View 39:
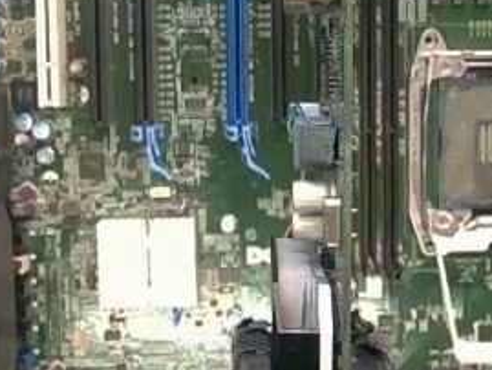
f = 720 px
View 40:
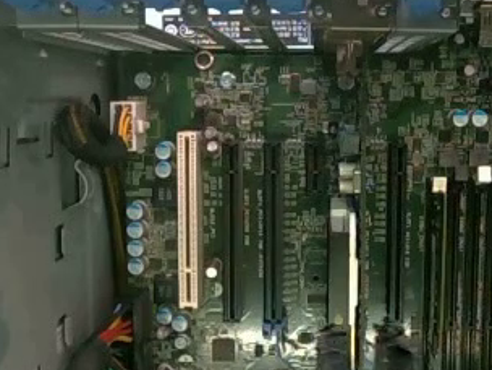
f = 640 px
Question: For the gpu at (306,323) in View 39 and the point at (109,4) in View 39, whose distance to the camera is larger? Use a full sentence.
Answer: Checking the gpu at (306,323) in View 39 against the point at (109,4) in View 39, the farther from the camera turns out to be the point at (109,4) in View 39.

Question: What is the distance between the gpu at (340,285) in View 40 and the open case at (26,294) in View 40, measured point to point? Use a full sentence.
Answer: The real-world distance between the gpu at (340,285) in View 40 and the open case at (26,294) in View 40 is approximately 11.7 cm.

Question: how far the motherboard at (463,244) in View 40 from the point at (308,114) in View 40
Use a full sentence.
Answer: The vector from the motherboard at (463,244) in View 40 to the point at (308,114) in View 40 has a length of 10.2 cm.

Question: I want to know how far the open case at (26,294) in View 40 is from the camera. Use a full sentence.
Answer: The camera's distance to the open case at (26,294) in View 40 comes out to 24.8 cm.

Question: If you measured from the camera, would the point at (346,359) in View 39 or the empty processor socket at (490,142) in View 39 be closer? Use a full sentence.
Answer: In the comparison between the point at (346,359) in View 39 and the empty processor socket at (490,142) in View 39, the closer to the camera is the point at (346,359) in View 39.

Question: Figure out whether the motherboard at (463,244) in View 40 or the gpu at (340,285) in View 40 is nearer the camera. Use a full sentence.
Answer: When the gpu at (340,285) in View 40 and the motherboard at (463,244) in View 40 are compared by distance to the camera, the closer is the gpu.

